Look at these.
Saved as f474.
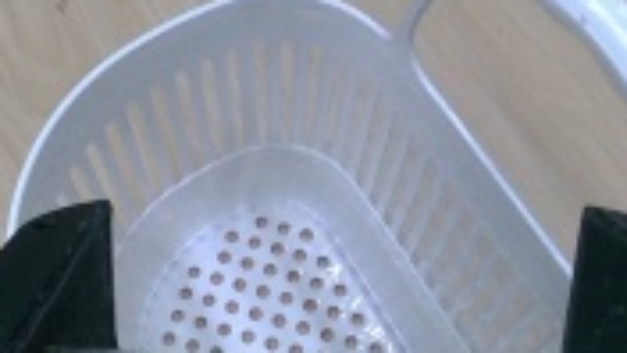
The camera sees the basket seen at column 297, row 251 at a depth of 0.276 metres.
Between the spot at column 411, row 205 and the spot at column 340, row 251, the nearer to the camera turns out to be the spot at column 411, row 205.
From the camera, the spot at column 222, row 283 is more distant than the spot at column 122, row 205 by 0.035 metres.
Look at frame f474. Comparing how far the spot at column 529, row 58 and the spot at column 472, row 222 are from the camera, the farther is the spot at column 529, row 58.
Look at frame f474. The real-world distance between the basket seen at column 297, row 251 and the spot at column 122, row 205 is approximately 0.070 metres.
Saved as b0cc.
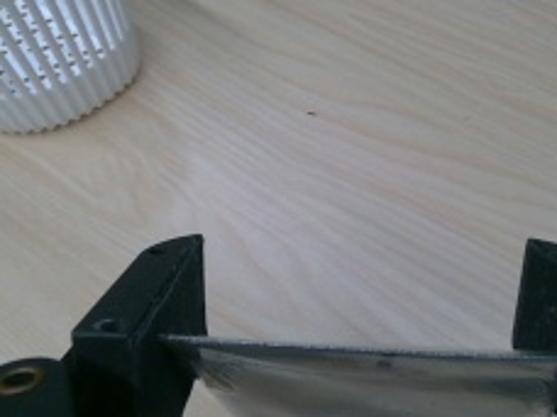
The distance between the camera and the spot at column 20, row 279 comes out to 0.264 metres.
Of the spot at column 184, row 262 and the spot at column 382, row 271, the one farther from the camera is the spot at column 382, row 271.
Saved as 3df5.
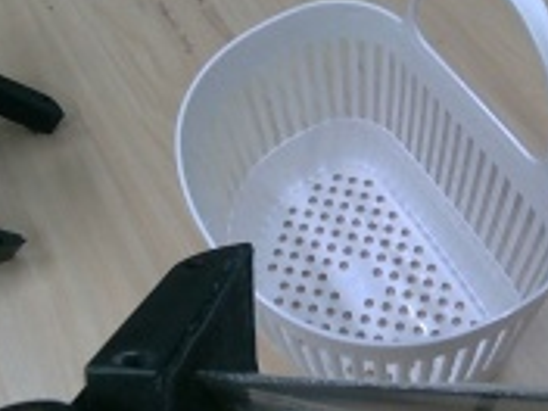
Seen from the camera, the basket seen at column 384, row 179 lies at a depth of 0.352 metres.
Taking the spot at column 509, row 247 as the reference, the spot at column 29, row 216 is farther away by 0.105 metres.
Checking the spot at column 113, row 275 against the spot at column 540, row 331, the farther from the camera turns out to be the spot at column 113, row 275.
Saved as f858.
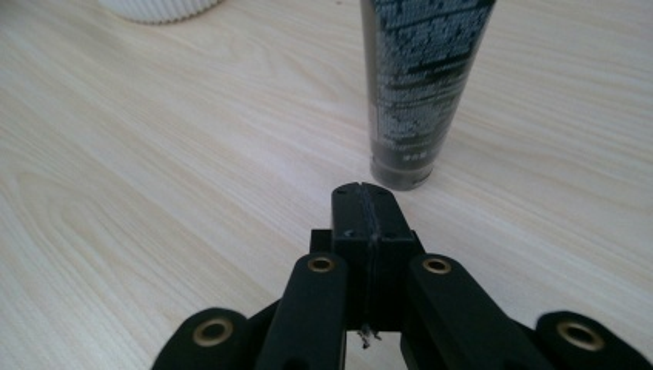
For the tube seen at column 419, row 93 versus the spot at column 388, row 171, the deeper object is the spot at column 388, row 171.
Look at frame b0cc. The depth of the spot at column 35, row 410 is 0.061 metres.
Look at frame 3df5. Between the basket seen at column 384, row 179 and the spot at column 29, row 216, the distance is 0.186 metres.
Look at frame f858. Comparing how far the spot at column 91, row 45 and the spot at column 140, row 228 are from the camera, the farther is the spot at column 91, row 45.
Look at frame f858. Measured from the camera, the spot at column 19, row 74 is 0.283 metres away.
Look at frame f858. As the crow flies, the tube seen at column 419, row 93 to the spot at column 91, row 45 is 0.309 metres.
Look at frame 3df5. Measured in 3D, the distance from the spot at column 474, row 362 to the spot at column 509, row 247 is 0.056 metres.
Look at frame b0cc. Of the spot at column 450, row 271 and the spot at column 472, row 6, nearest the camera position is the spot at column 450, row 271.
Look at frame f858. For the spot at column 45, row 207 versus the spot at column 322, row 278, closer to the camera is the spot at column 322, row 278.
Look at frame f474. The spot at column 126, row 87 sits 0.199 metres from the camera.
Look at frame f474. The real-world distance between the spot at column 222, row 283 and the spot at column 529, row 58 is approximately 0.159 metres.
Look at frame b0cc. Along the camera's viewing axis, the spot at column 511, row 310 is 0.238 metres out.
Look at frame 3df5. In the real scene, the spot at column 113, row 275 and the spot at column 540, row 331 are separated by 0.210 metres, point to point.
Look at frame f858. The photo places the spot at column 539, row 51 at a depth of 0.253 metres.
